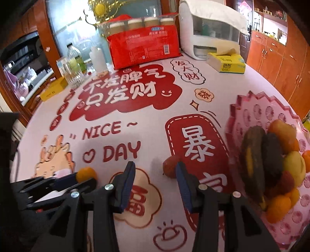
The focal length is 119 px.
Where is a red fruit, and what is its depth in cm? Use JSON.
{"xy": [170, 166], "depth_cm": 15.0}
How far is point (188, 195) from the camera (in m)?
0.074
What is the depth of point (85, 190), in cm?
11.7
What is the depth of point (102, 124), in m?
0.239
